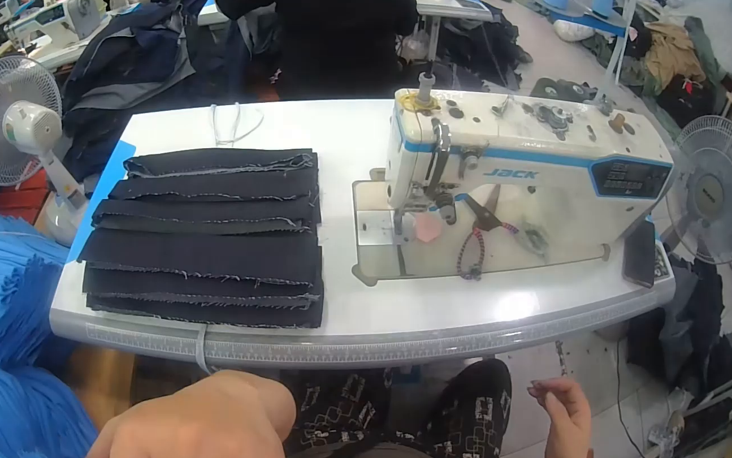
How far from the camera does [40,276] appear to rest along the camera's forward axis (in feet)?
1.309

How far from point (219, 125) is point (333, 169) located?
262 mm

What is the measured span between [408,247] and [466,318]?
141 millimetres

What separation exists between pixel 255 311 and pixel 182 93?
2.900 feet

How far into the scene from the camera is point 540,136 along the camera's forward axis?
36.3cm

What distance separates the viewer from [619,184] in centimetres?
40.9

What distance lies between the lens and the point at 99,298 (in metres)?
0.376

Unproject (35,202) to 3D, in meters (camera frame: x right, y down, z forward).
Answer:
(-1.100, -0.064, 0.778)

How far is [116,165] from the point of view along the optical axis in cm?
55.4

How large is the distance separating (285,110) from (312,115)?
0.059 metres

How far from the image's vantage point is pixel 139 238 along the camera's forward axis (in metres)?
0.405

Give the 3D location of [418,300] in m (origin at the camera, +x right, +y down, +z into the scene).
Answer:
(0.075, 0.099, 0.479)

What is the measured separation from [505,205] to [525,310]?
19.0 centimetres

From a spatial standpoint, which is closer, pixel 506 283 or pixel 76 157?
pixel 506 283

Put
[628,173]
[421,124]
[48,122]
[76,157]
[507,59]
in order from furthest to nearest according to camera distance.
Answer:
1. [507,59]
2. [76,157]
3. [48,122]
4. [628,173]
5. [421,124]

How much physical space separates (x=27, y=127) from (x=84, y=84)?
357 millimetres

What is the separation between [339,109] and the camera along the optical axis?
698 millimetres

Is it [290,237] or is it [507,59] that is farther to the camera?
[507,59]

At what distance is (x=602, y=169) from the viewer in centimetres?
38.7

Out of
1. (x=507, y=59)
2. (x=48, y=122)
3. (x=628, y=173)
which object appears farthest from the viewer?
(x=507, y=59)

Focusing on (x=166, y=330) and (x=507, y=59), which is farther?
(x=507, y=59)

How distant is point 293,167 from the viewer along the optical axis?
1.724 feet

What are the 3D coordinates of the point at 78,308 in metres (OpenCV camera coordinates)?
(-0.419, 0.133, 0.379)
